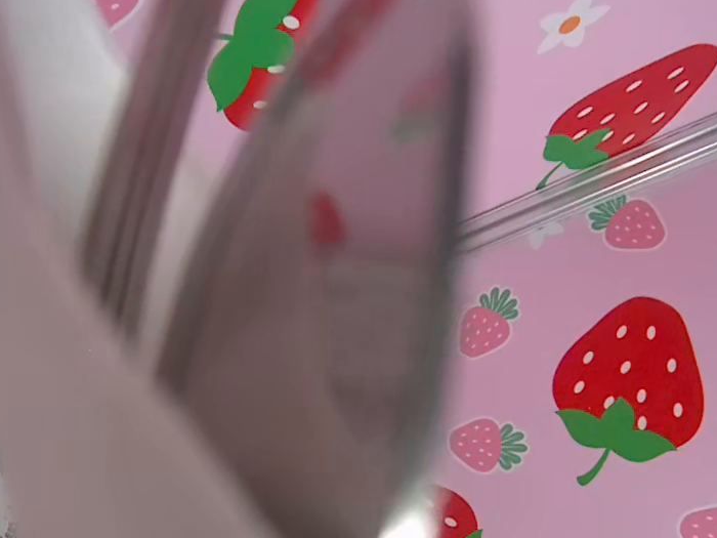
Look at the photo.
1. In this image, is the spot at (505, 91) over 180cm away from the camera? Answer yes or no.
No.
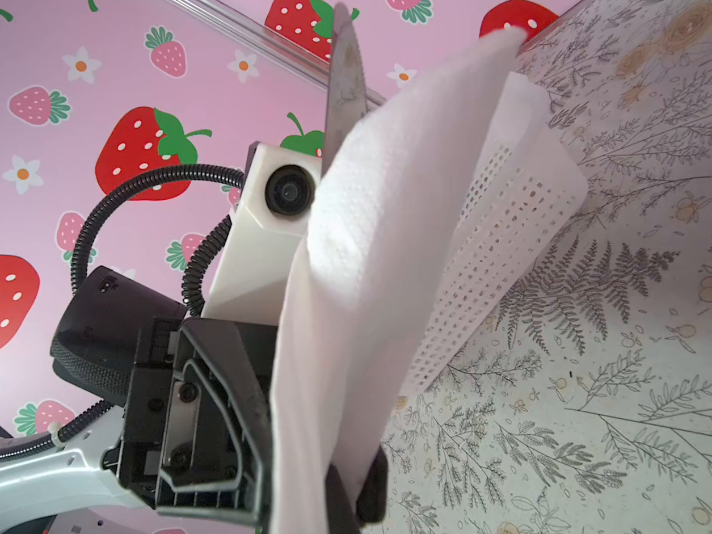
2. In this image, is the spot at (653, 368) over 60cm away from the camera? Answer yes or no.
No.
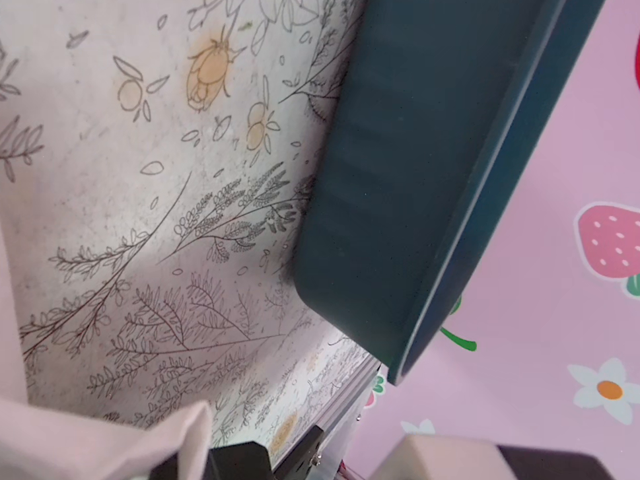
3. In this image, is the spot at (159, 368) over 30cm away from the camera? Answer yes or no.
No.
